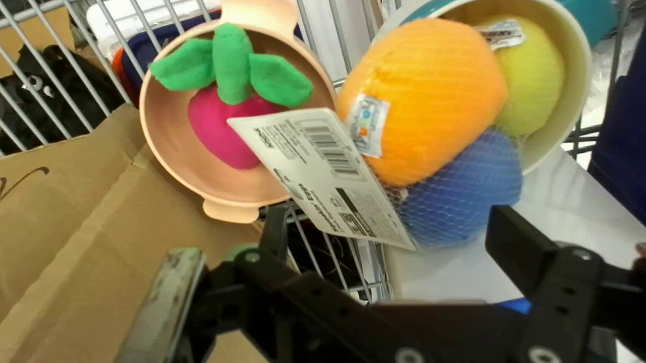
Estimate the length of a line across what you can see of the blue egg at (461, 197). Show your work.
True size ≈ 7.5 cm
Endpoints: (410, 234), (518, 156)
Size in the image = sqrt((518 - 410)^2 + (234 - 156)^2) = 133 px
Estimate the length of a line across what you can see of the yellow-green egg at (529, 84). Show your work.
True size ≈ 6.7 cm
Endpoints: (528, 20), (530, 134)
Size in the image = sqrt((530 - 528)^2 + (134 - 20)^2) = 114 px
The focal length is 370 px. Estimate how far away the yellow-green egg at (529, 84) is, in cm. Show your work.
Depth = focal length * true size / size in the image = 370 * 6.7 / 114 = 21.7 cm
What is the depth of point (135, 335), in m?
0.082
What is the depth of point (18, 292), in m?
0.156
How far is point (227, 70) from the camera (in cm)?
19.5
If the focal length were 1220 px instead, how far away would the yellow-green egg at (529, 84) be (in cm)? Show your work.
Depth = focal length * true size / size in the image = 1220 * 6.7 / 114 = 71.7 cm
